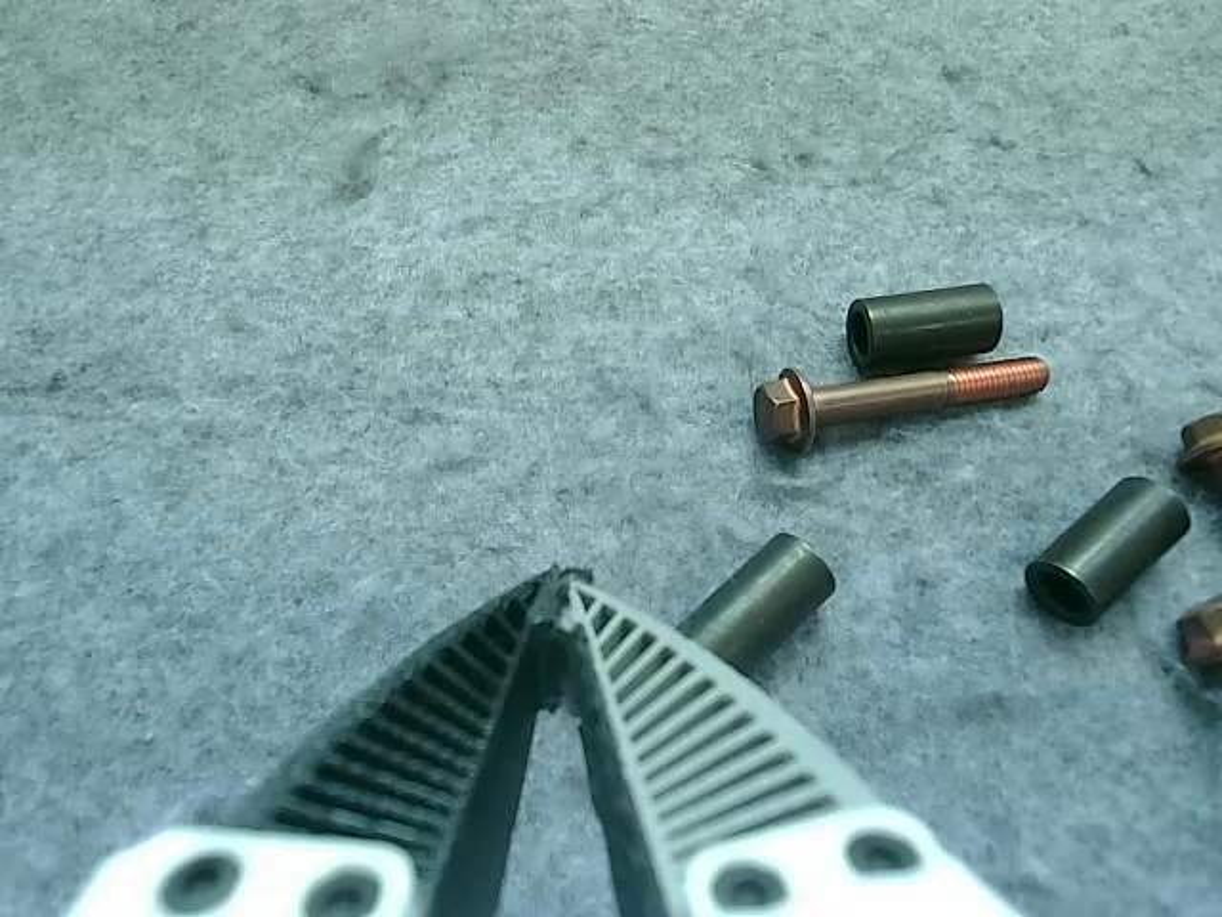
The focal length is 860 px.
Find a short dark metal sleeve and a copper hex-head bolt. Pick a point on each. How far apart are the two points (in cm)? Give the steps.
Short dark metal sleeve: at (764, 597), depth ≈ 18.2 cm
Copper hex-head bolt: at (898, 392), depth ≈ 21.1 cm
Offset across the image ≈ 5.9 cm
Depth offset = 21.1 - 18.2 = 2.9 cm
Straight-line distance = √(offset across the image² + depth offset²) = √(5.9² + 2.9²) = 6.6 cm
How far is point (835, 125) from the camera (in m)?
0.263
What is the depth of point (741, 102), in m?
0.267
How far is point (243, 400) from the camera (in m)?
0.220
